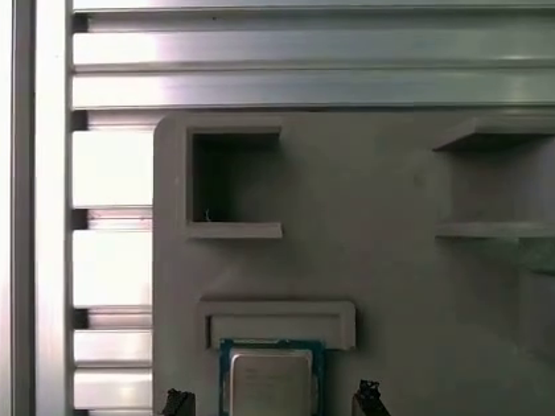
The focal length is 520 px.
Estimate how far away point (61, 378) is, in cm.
20.8
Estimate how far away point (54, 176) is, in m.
0.210
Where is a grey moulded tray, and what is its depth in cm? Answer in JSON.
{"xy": [506, 165], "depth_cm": 19.5}
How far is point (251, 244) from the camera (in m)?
0.202
